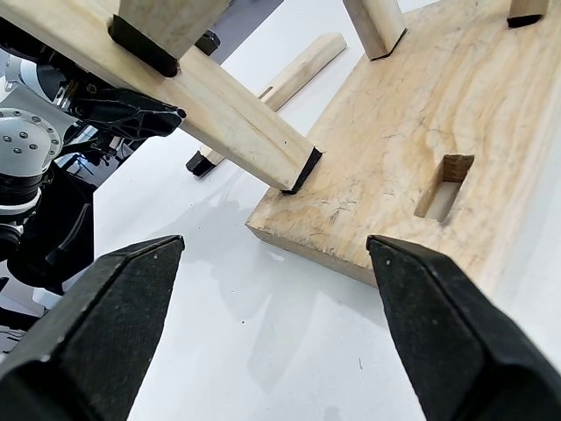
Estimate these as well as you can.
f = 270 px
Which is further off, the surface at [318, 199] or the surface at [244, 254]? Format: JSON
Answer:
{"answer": "surface at [244, 254]"}
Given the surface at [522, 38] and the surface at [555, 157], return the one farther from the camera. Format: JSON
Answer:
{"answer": "surface at [522, 38]"}
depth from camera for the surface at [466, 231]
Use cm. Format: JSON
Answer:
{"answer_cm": 11.1}
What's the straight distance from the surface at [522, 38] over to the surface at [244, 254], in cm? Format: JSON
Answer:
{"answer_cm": 21.8}
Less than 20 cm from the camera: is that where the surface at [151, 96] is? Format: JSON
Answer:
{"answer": true}
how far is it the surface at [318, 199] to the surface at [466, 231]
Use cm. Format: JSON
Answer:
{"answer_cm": 8.1}
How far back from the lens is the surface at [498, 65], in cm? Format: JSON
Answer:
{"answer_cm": 14.4}
